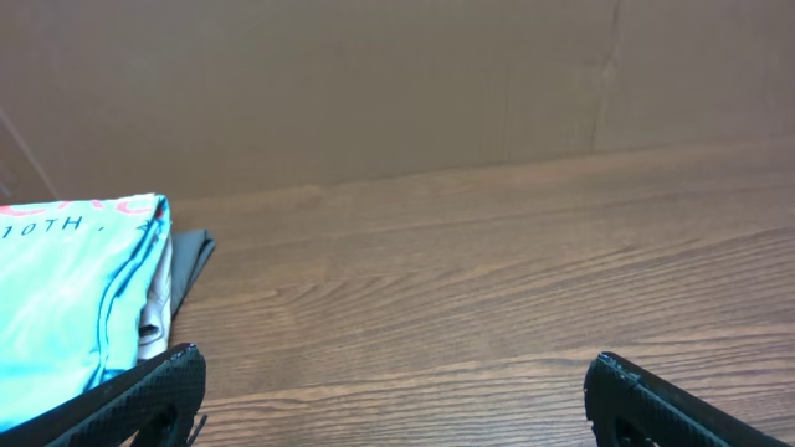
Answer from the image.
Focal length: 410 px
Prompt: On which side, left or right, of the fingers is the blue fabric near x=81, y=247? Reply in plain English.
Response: Measured against the claw, the blue fabric lies left.

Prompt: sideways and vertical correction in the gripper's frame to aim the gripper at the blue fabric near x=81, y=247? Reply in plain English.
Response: It's 26.1 cm to the left and 8.9 cm down in the gripper's frame.

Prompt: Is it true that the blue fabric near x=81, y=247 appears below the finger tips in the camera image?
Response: No.

